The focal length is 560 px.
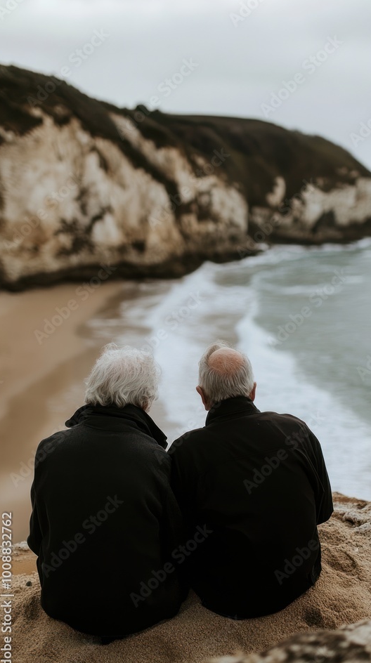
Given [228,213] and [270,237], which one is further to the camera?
[270,237]

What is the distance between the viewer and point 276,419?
2.72m

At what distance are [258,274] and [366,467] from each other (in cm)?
1309

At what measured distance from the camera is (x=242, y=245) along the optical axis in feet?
69.2

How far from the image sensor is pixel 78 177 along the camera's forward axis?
45.5ft

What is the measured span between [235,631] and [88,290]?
11.6 meters

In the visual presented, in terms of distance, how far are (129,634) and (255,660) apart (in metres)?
1.47

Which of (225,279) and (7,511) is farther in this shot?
(225,279)

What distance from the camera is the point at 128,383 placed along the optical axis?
8.91 feet

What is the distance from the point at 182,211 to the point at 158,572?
16.0 meters

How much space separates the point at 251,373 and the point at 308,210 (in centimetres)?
2277

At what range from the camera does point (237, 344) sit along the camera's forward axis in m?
10.4

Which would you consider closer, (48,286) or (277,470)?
(277,470)

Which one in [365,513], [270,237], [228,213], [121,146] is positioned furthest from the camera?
[270,237]

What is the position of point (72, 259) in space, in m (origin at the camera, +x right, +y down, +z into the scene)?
(-2.78, -1.76, 13.78)

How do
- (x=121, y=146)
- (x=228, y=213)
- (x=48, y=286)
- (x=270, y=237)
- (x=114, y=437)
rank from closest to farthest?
(x=114, y=437)
(x=48, y=286)
(x=121, y=146)
(x=228, y=213)
(x=270, y=237)

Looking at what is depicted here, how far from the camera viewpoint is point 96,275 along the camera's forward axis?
14461 millimetres

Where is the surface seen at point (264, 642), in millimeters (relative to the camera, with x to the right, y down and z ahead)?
(365, 1438, 2583)

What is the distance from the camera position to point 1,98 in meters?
12.7

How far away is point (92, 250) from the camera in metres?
14.3

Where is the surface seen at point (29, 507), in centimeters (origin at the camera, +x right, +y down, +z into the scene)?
(-136, 154, 490)

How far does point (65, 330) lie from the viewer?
34.6ft

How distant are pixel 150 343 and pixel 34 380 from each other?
2.62 metres
